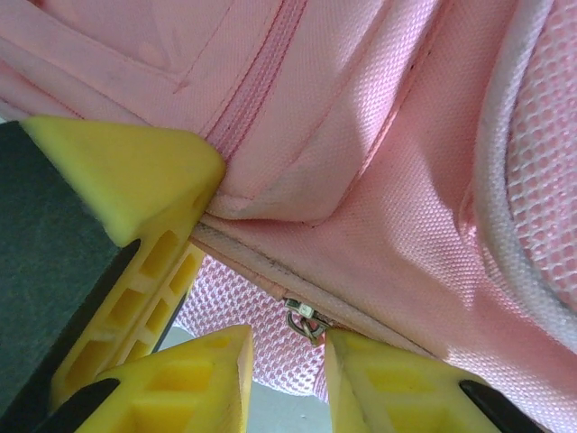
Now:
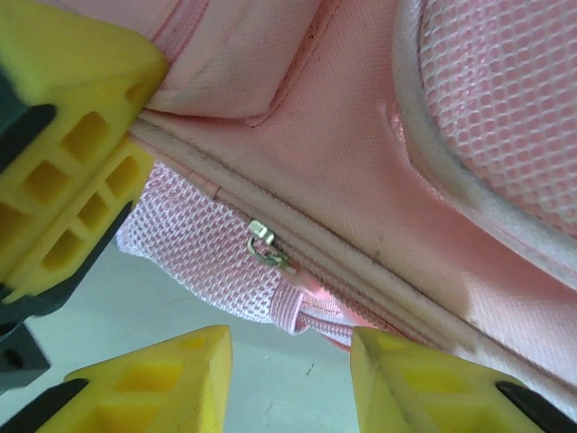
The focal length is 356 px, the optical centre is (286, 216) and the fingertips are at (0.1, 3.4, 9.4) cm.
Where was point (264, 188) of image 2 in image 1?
[332, 293]
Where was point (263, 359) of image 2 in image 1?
[300, 418]
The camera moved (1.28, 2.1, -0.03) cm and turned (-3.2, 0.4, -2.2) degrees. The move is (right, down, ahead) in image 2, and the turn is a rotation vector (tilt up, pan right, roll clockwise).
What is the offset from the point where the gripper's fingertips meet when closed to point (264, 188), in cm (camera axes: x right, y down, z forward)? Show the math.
Match in image 1: (332, 293)
Lens distortion: small
Corrected for the turn = (332, 293) rotated by (3.2, -0.4, 2.2) degrees = (326, 274)
Shift in y = 274 − 188 = 86 px
Pixels from centre = 274 − 216 = 58 px
Depth = (focal length × move down − pixels from centre × move ahead) ÷ shift = (356 × 2.1 − 58 × (-0.03)) ÷ 86 = (747.6 − (-1.74)) ÷ 86 = 749.34 ÷ 86 = 8.7 cm
Right of the camera = (x − centre x) × depth ÷ focal length = (264 − 286) × 8.7 ÷ 356 = -0.5 cm
Down from the camera = (y − centre y) × depth ÷ focal length = (188 − 216) × 8.7 ÷ 356 = -0.7 cm
Offset = (right, down, depth) − fingertips = (-0.5, -0.7, 8.7) − (0.1, 3.4, 9.4) = (-0.6, -4.1, -0.7) cm
Between the fingers? no
